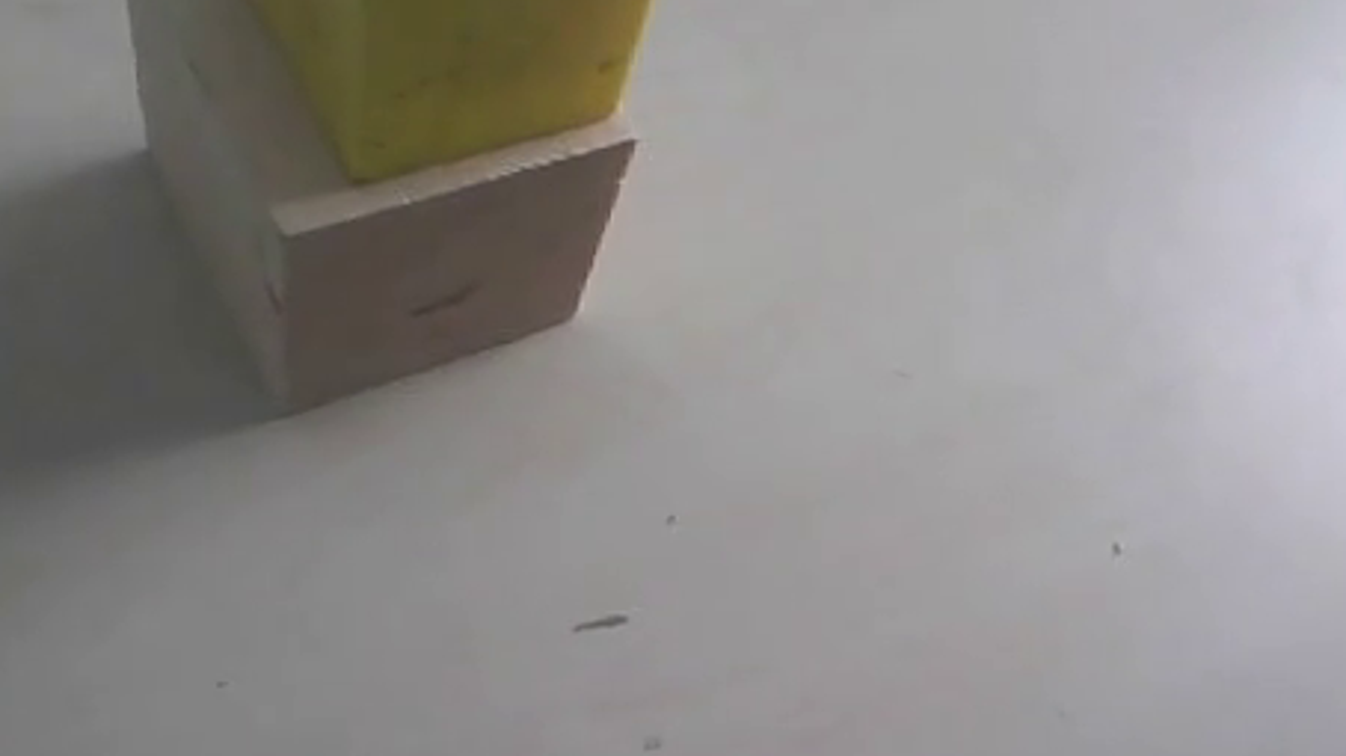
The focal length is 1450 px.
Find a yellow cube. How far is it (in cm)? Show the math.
Location: (475, 34)
Edges: (280, 40), (638, 40)
Size in the image = 638 - 280 = 358 px
Real size ≈ 6.9 cm
Depth = focal length * real size / size in the image = 1450 * 6.9 / 358 = 27.9 cm
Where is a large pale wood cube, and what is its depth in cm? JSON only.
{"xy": [357, 286], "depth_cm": 31.5}
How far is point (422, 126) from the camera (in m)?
0.286
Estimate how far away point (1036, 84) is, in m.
0.478
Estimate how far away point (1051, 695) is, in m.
0.395
